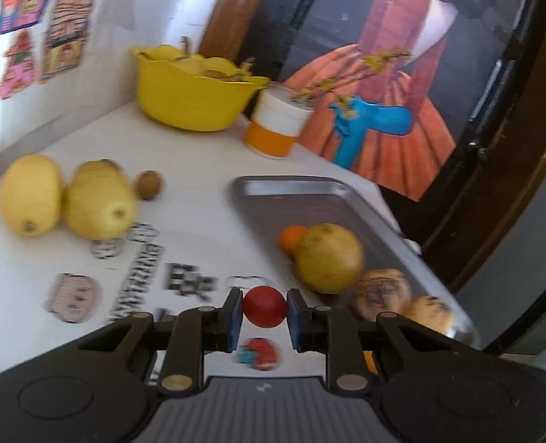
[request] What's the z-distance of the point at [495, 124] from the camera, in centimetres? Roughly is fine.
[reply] 75 centimetres or so.
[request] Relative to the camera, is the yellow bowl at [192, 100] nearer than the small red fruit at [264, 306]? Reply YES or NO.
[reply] NO
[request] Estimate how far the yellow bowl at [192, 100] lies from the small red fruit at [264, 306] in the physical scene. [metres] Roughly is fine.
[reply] The distance is about 0.31 metres.
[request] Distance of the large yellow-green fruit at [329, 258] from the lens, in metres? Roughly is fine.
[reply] Around 0.22 metres.
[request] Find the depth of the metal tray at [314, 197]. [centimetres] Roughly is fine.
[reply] Approximately 39 centimetres.
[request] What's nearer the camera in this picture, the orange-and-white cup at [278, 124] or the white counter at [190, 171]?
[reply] The closer one is the white counter.
